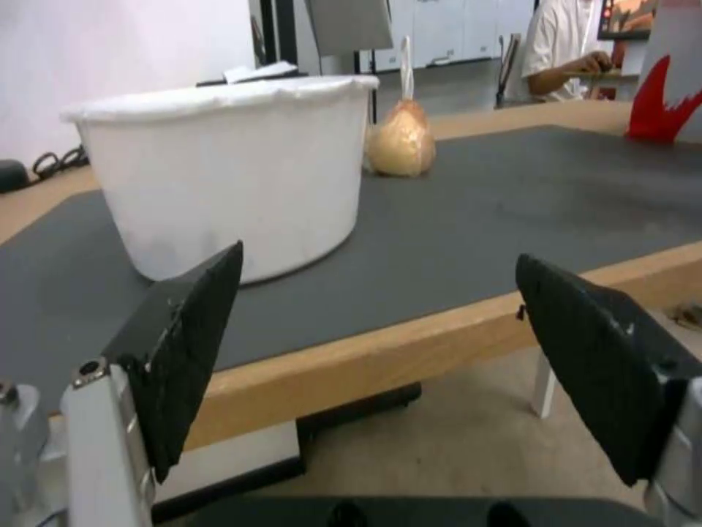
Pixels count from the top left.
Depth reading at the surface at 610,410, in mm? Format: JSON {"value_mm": 87}
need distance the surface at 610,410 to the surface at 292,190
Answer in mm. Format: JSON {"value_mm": 210}
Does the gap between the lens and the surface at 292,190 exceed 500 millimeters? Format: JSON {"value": false}
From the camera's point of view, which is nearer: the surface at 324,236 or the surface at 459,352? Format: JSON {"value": "surface at 459,352"}
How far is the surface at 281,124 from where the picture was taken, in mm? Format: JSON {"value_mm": 229}
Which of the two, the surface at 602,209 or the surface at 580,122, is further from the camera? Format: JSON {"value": "surface at 580,122"}
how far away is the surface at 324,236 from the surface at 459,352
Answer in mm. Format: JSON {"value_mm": 125}
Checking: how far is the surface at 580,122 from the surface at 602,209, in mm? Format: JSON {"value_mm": 426}
